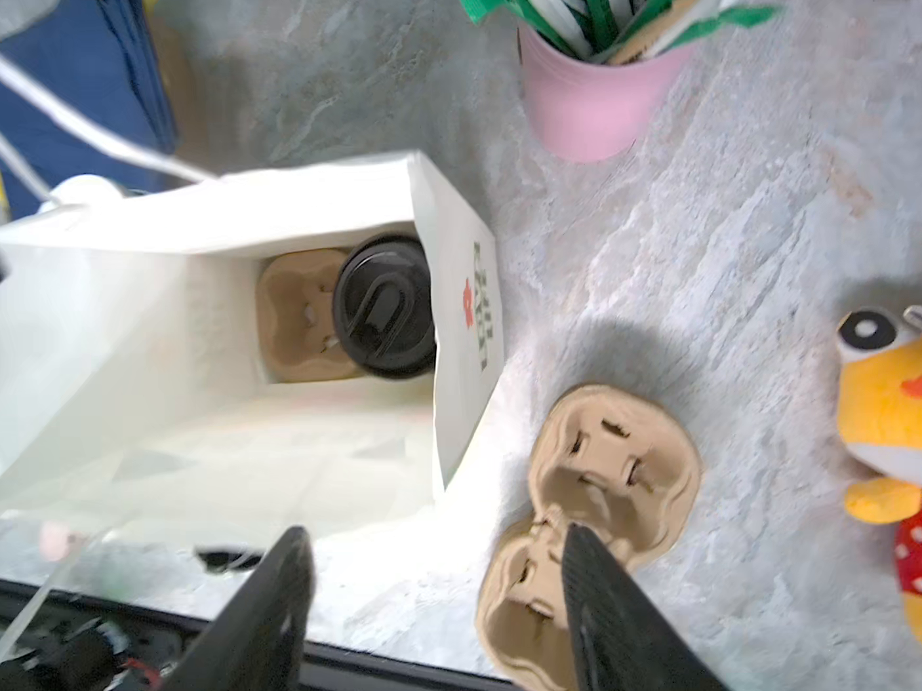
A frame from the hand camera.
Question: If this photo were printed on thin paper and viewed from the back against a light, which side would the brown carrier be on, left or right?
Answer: right

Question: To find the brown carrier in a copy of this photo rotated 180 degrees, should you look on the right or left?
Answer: right

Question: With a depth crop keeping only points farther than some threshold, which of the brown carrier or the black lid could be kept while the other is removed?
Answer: the brown carrier

